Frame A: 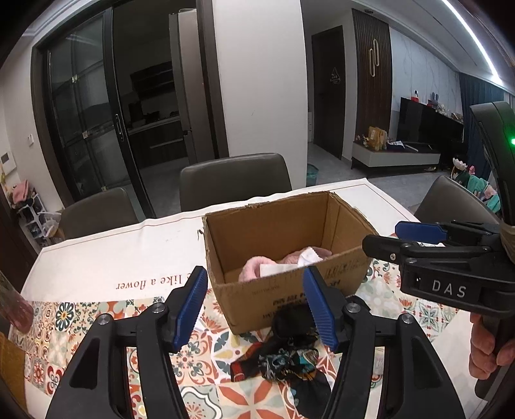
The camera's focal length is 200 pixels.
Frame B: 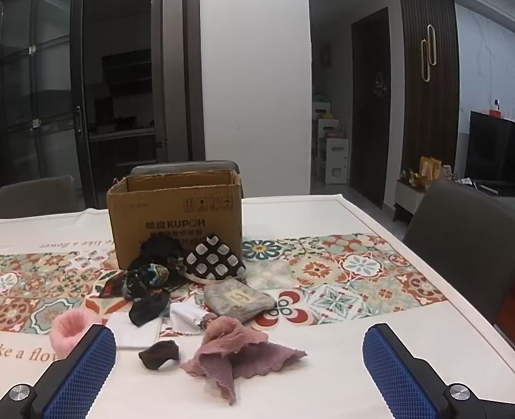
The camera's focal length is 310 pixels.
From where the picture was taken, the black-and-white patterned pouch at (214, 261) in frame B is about 503mm away.
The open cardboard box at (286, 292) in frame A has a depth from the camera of 234mm.
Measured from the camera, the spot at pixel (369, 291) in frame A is 327mm away.
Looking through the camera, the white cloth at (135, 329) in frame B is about 382mm away.
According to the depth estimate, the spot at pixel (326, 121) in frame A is 2828mm from the camera.
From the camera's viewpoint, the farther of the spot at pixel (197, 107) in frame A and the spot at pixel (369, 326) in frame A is the spot at pixel (197, 107) in frame A.
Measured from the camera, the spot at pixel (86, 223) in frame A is 540mm away.
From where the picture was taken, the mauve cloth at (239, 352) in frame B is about 331mm away.
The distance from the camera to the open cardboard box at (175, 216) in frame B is 511mm.
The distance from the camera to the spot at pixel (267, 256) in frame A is 398mm.
